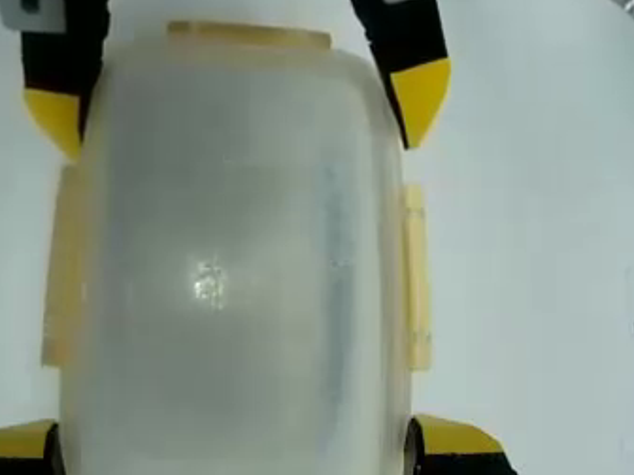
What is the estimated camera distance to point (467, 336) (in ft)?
0.681

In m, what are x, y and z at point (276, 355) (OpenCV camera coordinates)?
(-0.011, 0.035, 0.116)

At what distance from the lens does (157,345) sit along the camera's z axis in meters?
0.108

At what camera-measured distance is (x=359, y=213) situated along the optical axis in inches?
5.20

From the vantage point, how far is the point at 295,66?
0.136m

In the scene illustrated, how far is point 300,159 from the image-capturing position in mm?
132

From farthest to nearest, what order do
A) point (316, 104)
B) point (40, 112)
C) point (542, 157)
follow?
1. point (542, 157)
2. point (316, 104)
3. point (40, 112)

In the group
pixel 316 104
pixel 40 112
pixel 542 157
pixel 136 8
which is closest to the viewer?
pixel 40 112

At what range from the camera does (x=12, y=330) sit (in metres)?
0.141

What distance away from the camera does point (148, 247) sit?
11.3 centimetres

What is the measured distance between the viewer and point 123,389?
0.102 meters

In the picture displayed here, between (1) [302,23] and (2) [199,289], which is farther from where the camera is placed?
(1) [302,23]

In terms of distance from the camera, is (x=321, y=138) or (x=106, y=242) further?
(x=321, y=138)

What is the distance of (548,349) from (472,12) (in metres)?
0.267

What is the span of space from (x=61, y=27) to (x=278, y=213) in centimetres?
8.6

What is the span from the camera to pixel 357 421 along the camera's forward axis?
11.6cm

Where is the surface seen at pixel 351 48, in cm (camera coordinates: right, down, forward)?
(2.6, -11.8, 23.2)

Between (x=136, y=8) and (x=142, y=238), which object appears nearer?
(x=142, y=238)

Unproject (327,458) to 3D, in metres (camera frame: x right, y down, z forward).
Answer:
(0.006, 0.069, 0.111)

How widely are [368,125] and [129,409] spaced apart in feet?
0.409

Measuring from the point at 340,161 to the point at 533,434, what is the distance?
0.217 metres

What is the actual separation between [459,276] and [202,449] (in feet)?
0.535

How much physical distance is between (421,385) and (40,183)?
0.219 m
